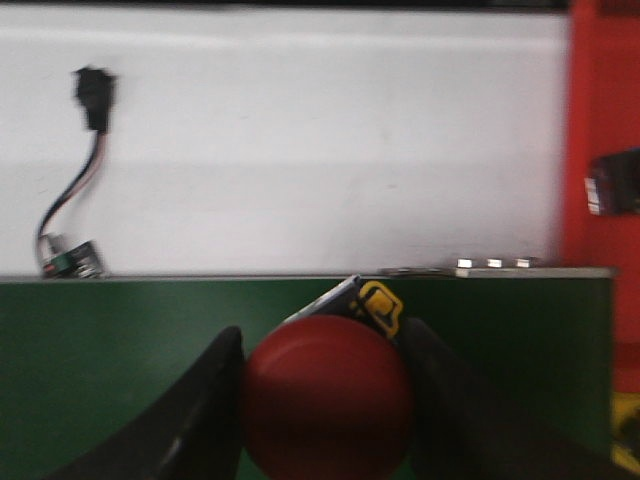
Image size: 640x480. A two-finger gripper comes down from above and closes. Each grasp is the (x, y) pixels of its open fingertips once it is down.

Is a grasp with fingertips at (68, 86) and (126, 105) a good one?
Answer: Yes

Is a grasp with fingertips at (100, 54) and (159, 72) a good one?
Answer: No

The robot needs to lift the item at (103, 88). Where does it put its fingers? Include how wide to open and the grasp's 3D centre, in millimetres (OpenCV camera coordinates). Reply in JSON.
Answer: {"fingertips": [[65, 96], [128, 105]], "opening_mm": 42, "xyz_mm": [-144, -83, 324]}

